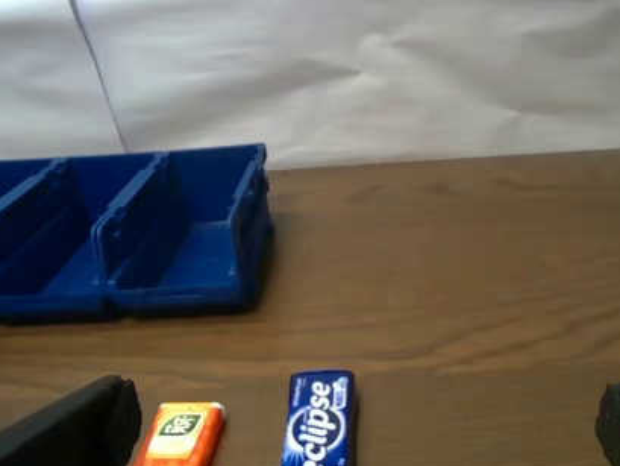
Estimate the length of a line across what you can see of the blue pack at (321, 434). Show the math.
Physical span ≈ 3.6 cm
Edges: (285, 434), (353, 434)
Apparent span = 353 − 285 = 68 px
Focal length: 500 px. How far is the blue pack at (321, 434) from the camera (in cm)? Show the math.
Distance = focal length × physical span ÷ apparent span = 500 × 3.6 ÷ 68 = 26.5 cm
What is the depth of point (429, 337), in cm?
34.8
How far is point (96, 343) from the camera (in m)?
0.359
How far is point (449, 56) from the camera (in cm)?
53.6
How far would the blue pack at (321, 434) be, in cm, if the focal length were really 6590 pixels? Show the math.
Distance = focal length × physical span ÷ apparent span = 6590 × 3.6 ÷ 68 = 348.9 cm
